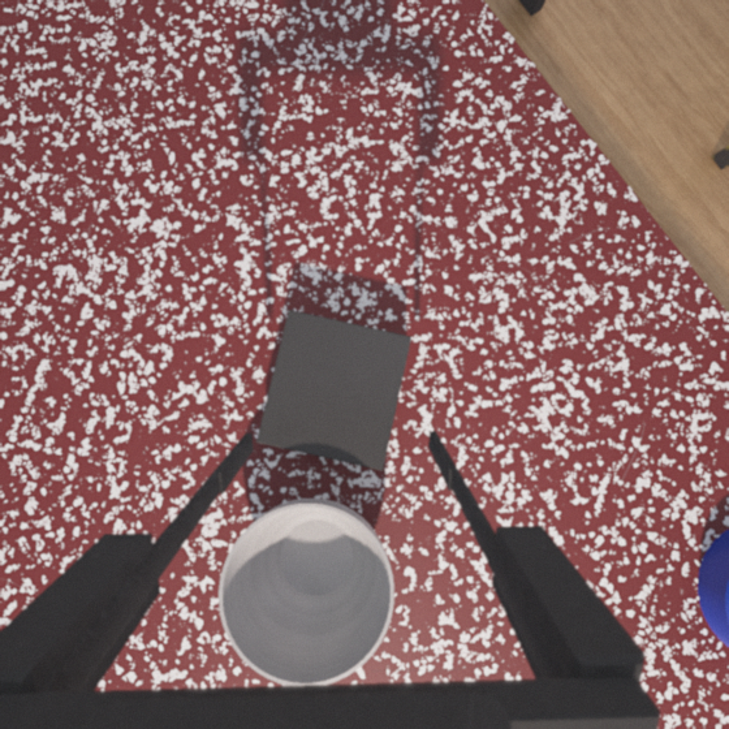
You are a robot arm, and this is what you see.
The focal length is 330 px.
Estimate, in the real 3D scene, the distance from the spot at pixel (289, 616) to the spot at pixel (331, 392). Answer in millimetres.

142 millimetres

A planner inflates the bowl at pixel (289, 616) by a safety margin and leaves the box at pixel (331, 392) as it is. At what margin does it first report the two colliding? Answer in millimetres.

23 millimetres

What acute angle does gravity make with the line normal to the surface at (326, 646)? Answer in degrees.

64°

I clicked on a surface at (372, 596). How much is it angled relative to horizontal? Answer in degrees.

58°

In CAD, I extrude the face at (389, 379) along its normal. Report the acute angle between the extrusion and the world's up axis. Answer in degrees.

0°

